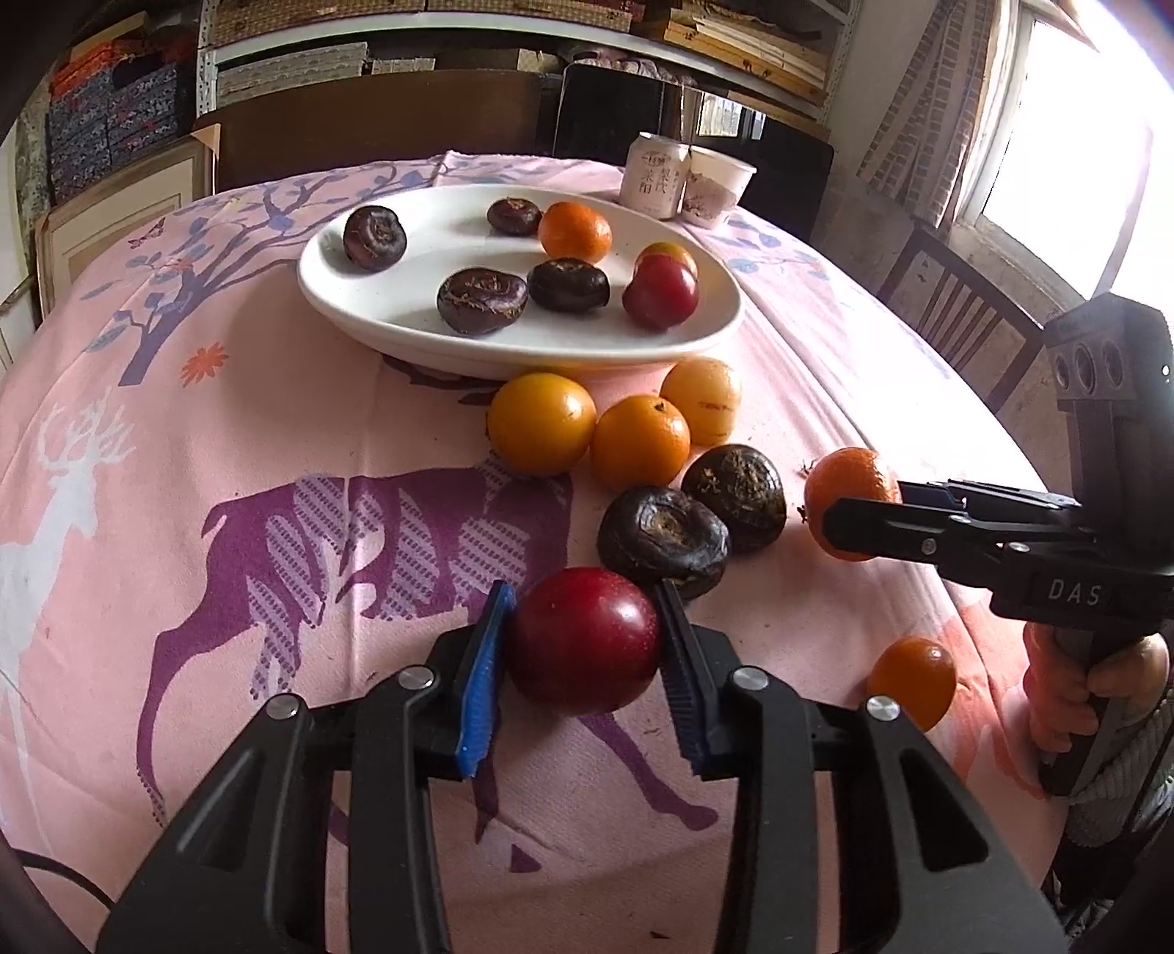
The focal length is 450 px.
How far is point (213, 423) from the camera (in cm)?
15.0
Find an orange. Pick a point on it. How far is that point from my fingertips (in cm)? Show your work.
Where the fingertips would meet: pixel (580, 600), depth ≈ 13.1 cm
Orange: pixel (642, 435), depth ≈ 14.6 cm
Ahead = object depth - fingertip depth = 14.6 - 13.1 = 1.5 cm
Right of the fingertips ≈ 2.0 cm
Down from the fingertips ≈ -5.0 cm
Distance = sqrt(ahead^2 + right^2 + down^2) = sqrt(1.5^2 + 2.0^2 + (-5.0)^2) = 5.6 cm
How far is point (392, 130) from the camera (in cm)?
76.6
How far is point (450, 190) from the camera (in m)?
0.285
